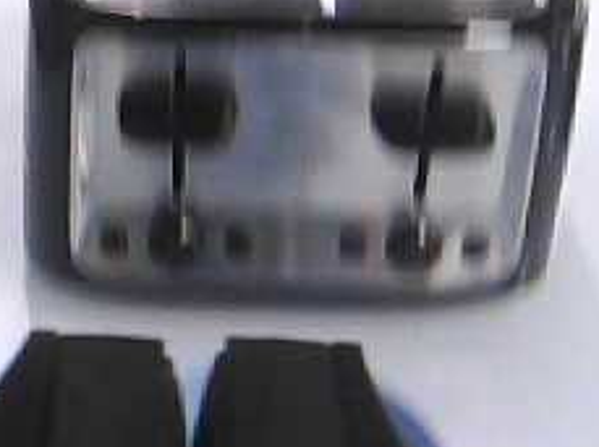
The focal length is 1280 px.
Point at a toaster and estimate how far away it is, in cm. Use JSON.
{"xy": [307, 45], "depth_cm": 56.2}
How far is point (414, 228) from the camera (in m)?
0.619
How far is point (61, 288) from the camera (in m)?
0.667
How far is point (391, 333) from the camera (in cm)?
64.3
